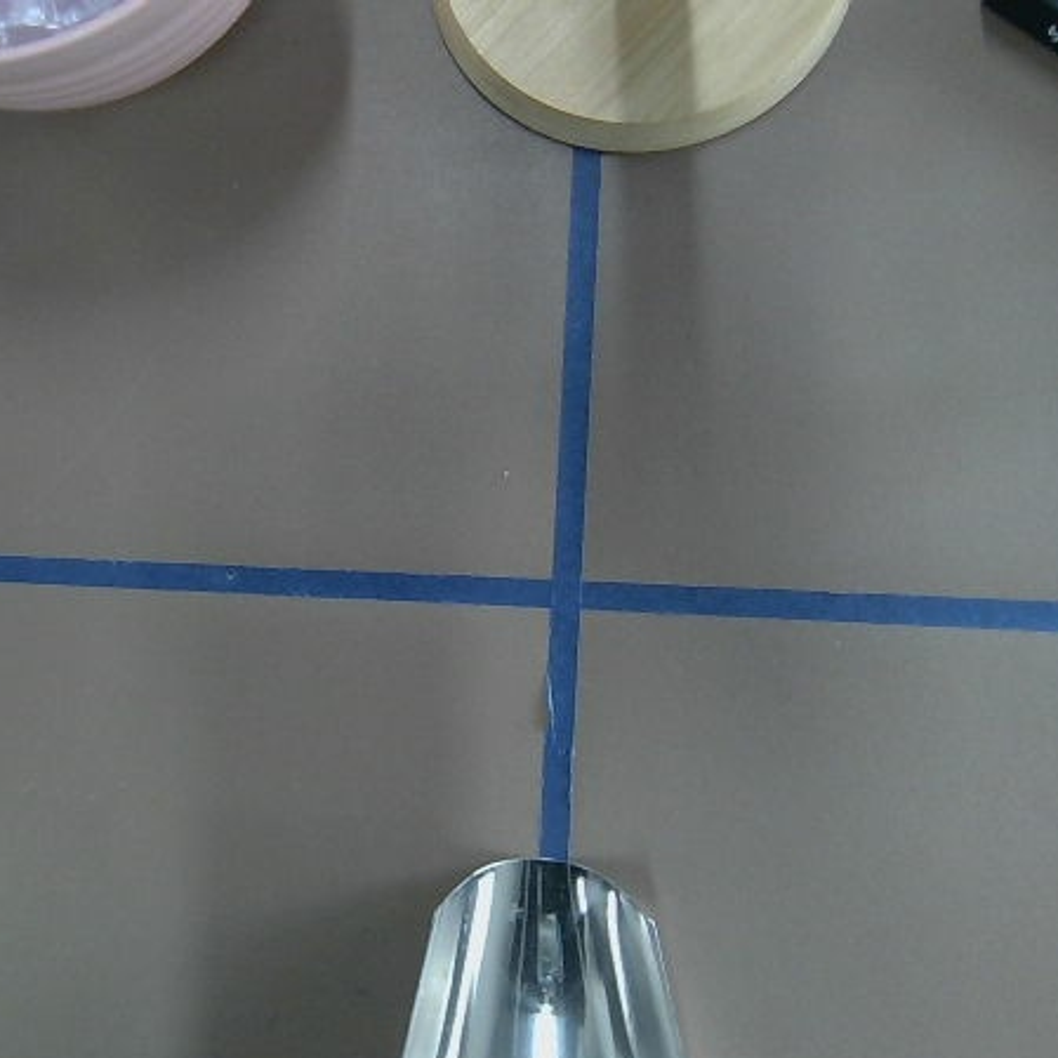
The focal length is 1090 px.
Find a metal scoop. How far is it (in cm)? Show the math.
Pixel: (543, 1026)
Edges: (418, 995), (670, 995)
Apparent size = 670 - 418 = 252 px
Actual size ~ 8.0 cm
Distance from the camera = focal length * actual size / apparent size = 1090 * 8.0 / 252 = 34.6 cm
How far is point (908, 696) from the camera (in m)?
0.356
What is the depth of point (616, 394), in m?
0.376
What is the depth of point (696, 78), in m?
0.368
